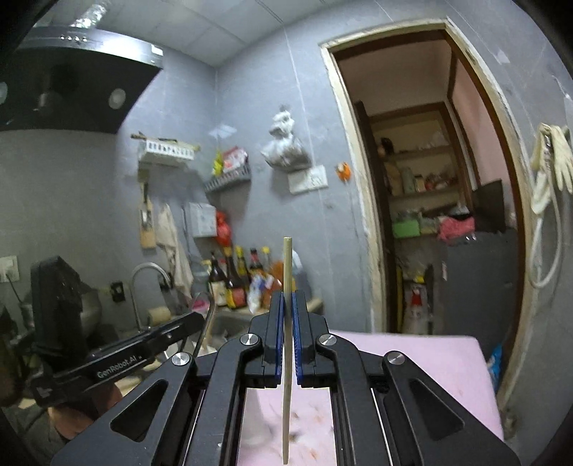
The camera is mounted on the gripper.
Guess how far the spot at pixel (198, 273) is from the lens.
Answer: 99.9 centimeters, roughly.
What's the distance from my viewpoint to the spot at pixel (434, 311)?
Answer: That's 129.2 centimeters.
quick q: the spot at pixel (224, 66) under 280 centimeters from the cam? Reply YES or NO.
Answer: YES.
How far away from the viewer does the spot at pixel (191, 101) sit?
Answer: Maybe 103.9 centimeters.
the spot at pixel (384, 139) further than 300 centimeters from cam
Reply YES or NO.
Answer: NO.
How much distance separates the camera from the spot at pixel (362, 283)?
Answer: 82.1 centimeters, roughly.
From this vantage point, how far off is the spot at pixel (256, 201)?
Answer: Close to 106.3 centimeters.
